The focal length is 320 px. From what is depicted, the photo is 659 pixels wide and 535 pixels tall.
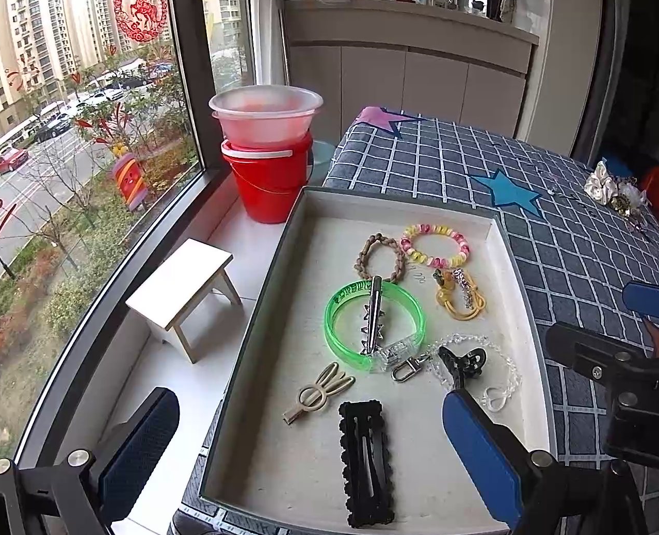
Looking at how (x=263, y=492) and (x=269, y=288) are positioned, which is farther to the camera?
(x=269, y=288)

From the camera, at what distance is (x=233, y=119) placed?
0.913m

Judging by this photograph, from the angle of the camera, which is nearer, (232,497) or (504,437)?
(504,437)

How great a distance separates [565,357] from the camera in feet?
0.355

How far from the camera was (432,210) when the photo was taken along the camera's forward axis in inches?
12.48

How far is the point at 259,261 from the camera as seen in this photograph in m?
1.122

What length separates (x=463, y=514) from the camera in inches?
5.55

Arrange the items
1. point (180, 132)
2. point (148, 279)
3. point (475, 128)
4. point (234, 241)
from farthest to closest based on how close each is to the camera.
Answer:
point (234, 241), point (180, 132), point (148, 279), point (475, 128)

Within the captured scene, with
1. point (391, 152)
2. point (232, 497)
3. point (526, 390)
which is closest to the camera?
point (232, 497)

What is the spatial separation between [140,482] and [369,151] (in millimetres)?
487

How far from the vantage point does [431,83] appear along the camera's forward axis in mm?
1244

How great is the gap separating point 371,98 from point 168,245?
3.655ft

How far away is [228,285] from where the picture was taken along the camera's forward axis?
89.4cm

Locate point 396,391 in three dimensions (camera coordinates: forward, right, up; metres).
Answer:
(0.203, 0.047, -0.084)

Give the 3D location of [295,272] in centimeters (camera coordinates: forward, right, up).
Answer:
(28.1, -3.0, -0.4)

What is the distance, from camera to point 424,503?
0.149 metres

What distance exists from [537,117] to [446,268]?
1358mm

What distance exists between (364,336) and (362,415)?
0.066 meters

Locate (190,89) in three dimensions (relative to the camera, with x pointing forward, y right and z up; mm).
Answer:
(965, -497, 674)

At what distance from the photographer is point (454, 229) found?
0.324 m

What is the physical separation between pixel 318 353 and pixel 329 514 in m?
0.114

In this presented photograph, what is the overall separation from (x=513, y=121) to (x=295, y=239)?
1504 mm

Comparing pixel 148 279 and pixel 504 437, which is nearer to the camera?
pixel 504 437
